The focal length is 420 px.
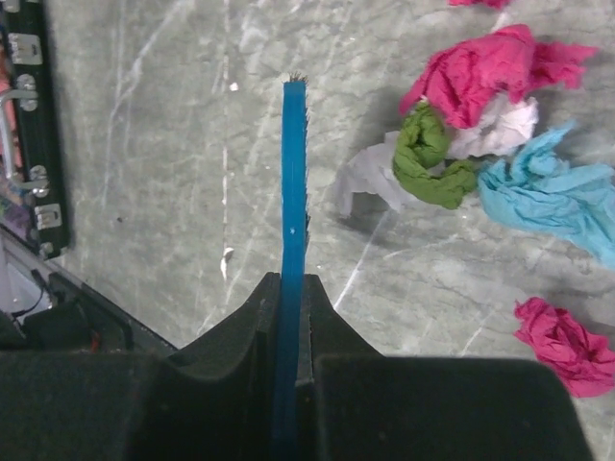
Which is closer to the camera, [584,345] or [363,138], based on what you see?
[584,345]

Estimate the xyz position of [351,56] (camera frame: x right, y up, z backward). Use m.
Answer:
(0.024, 0.095, -0.226)

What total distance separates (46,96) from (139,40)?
0.185 m

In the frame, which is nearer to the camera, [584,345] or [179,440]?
[179,440]

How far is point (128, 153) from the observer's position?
392 mm

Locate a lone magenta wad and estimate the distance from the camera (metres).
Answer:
[568, 346], 0.180 metres

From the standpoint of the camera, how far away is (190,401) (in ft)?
0.124

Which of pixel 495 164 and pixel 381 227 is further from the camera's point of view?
pixel 381 227

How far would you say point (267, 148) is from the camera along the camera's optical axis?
11.04 inches

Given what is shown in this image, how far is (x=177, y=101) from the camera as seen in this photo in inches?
12.94

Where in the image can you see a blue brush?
(293, 173)

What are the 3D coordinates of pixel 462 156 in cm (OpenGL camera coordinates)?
(7.0, 3.3, -18.7)

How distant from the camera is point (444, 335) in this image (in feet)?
0.757

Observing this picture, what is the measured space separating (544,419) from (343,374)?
0.051 feet

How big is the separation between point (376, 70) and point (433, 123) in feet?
0.200

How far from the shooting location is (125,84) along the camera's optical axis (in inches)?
14.52

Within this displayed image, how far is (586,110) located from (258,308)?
15.6 centimetres

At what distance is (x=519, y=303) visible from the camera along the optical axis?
18.2 centimetres

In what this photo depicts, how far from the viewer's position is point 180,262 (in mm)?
380
